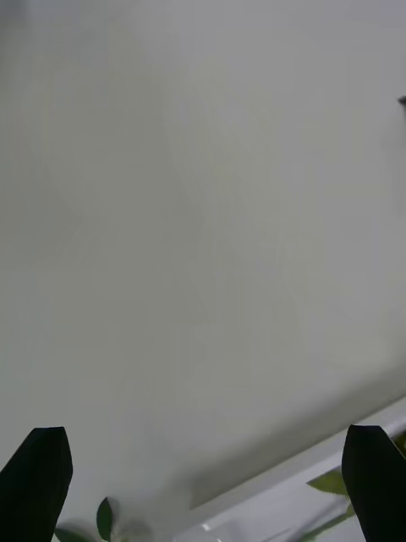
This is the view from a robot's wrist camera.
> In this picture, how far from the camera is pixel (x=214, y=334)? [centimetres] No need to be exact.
35 cm
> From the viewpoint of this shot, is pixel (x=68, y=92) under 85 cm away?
yes
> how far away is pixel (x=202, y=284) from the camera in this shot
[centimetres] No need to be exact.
35 cm
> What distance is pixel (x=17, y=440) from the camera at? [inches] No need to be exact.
15 in
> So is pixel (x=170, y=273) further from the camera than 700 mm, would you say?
no
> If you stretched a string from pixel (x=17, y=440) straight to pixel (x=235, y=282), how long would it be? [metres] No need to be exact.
0.31 m
